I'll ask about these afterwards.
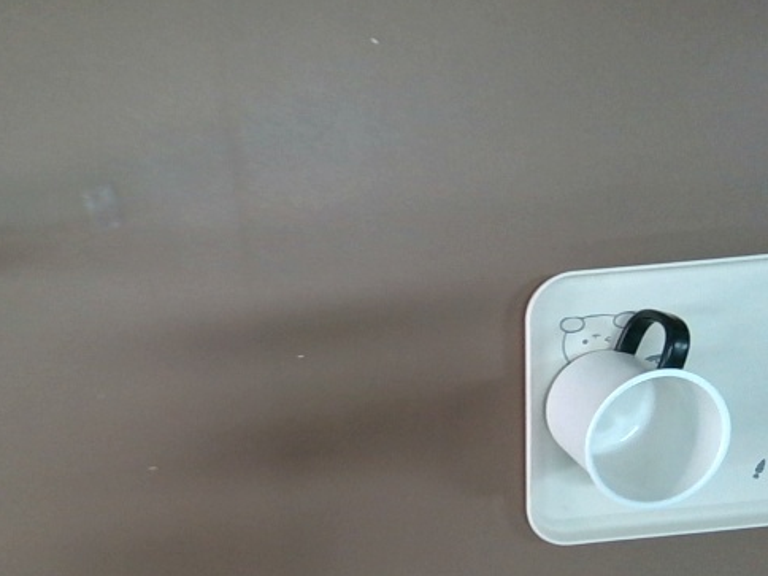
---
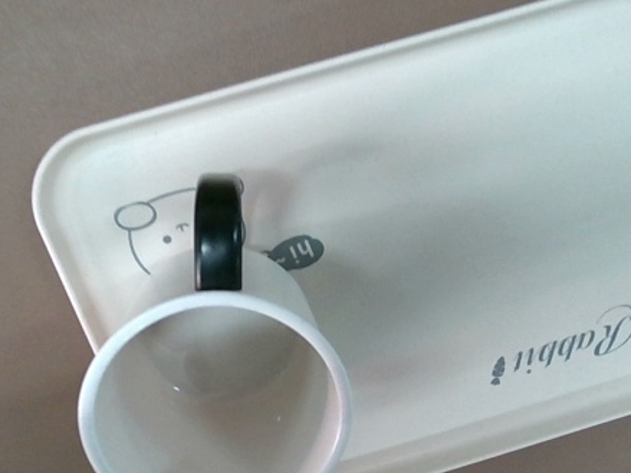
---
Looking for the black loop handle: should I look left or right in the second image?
left
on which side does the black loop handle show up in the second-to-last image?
right
